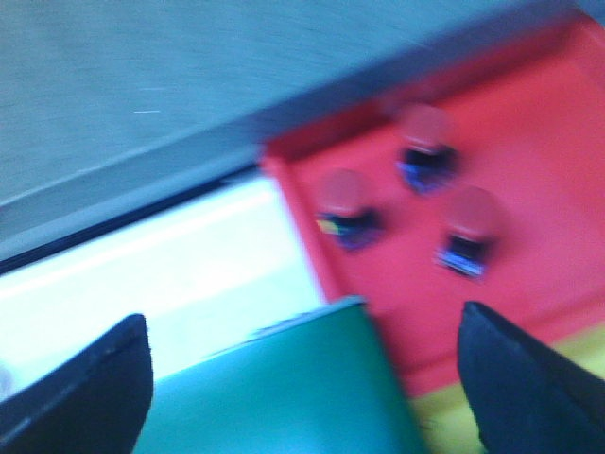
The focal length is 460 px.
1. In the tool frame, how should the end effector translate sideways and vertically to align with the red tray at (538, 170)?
right: 0.195 meters / down: 0.029 meters
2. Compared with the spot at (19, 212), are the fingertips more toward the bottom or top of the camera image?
bottom
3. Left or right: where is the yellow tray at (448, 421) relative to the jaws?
right
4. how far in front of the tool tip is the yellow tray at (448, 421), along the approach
0.141 meters
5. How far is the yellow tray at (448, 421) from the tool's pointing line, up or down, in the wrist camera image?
down: 0.163 meters
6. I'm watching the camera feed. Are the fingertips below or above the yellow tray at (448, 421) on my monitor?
above
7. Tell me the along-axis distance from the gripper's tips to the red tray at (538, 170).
0.273 meters
